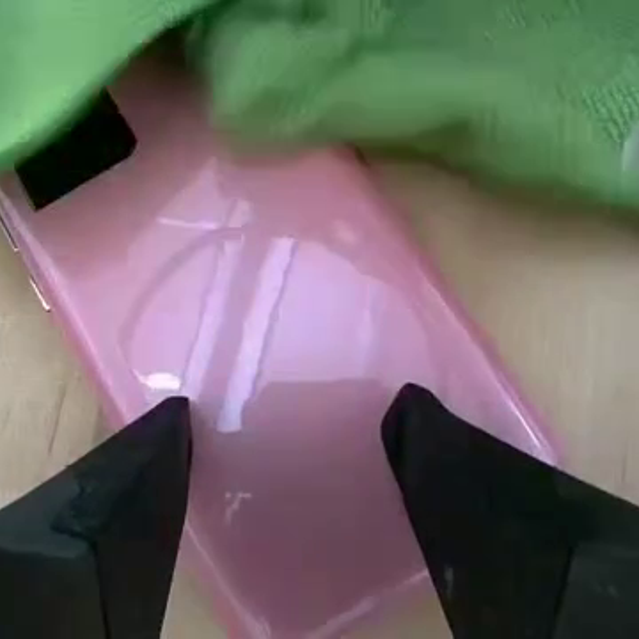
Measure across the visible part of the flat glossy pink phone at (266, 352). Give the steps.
Physical size: about 10.6 cm
Edge pixels: (133, 152), (429, 595)
Size in pixels = sqrt((429 - 133)^2 + (595 - 152)^2) = 533 px
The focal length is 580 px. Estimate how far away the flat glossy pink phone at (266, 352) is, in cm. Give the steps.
Depth = focal length * physical size / size in pixels = 580 * 10.6 / 533 = 11.5 cm
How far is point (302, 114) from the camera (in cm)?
11.6
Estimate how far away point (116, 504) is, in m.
0.065
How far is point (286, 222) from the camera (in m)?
0.119
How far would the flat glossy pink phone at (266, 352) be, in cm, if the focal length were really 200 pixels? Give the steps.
Depth = focal length * physical size / size in pixels = 200 * 10.6 / 533 = 4.0 cm
